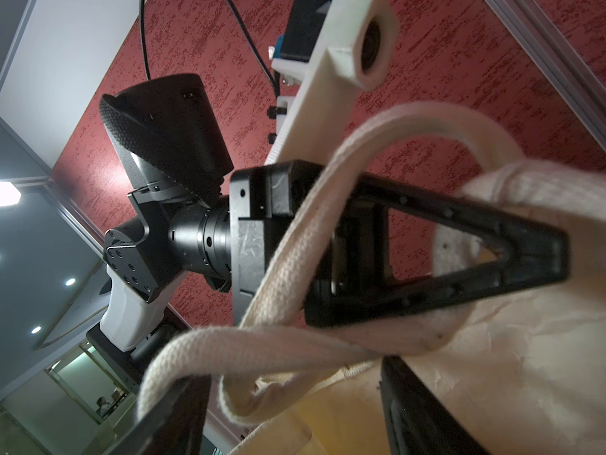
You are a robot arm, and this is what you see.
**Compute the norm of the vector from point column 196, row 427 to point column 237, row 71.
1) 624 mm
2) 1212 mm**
1

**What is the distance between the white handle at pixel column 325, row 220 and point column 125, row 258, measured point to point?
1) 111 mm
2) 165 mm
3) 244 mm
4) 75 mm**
2

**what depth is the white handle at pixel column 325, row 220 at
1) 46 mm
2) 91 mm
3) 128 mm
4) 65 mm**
2

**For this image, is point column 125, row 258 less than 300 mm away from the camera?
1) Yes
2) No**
1

